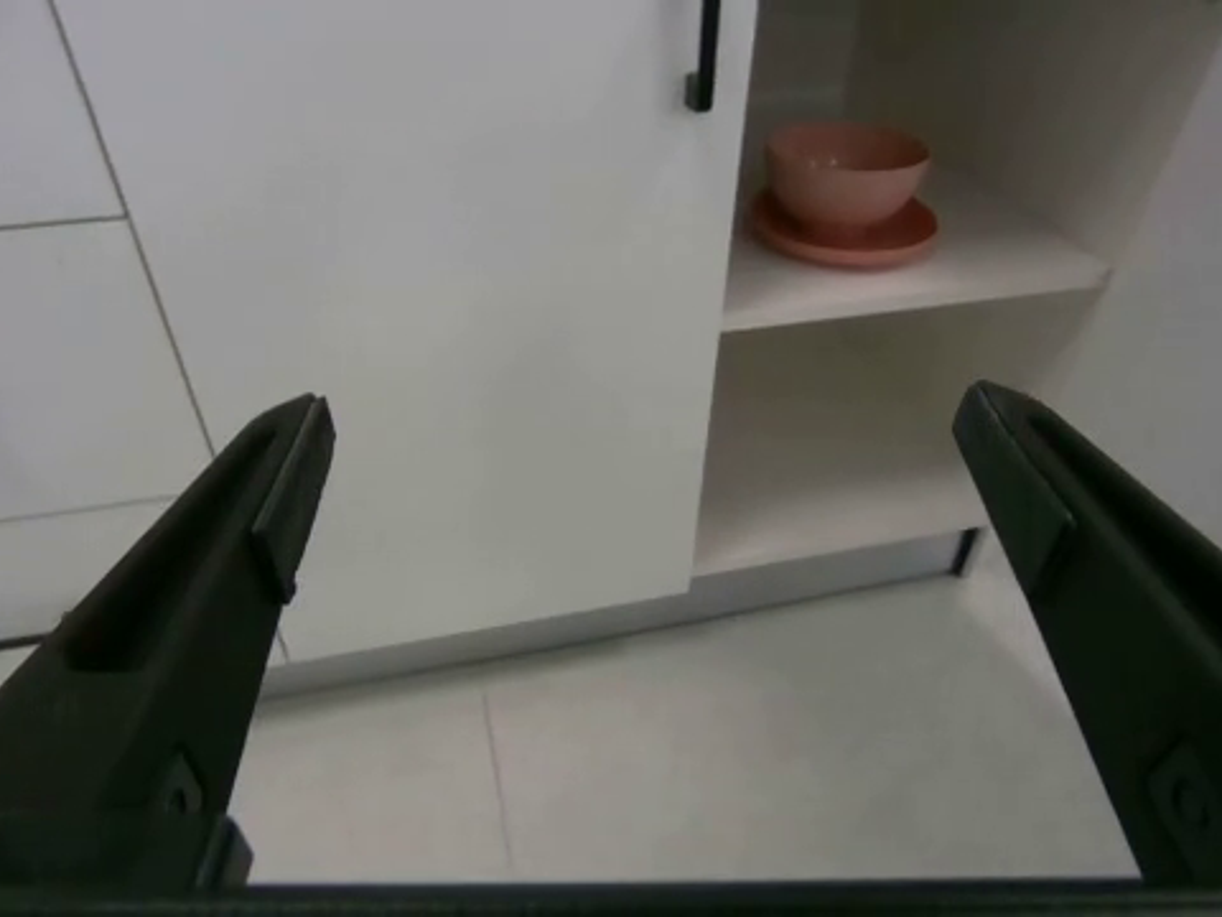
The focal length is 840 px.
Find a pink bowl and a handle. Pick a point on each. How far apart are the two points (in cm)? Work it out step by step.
Pink bowl: pixel (864, 182), depth ≈ 69.0 cm
Handle: pixel (701, 80), depth ≈ 49.8 cm
Gap across the image ≈ 16.1 cm
Depth gap = 69.0 - 49.8 = 19.2 cm
Straight-line distance = sqrt(gap across the image^2 + depth gap^2) = sqrt(16.1^2 + 19.2^2) = 25.1 cm
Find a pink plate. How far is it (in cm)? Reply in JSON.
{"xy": [887, 243], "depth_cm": 71.8}
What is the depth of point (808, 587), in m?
0.927
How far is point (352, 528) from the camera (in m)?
0.662
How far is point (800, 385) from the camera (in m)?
1.008
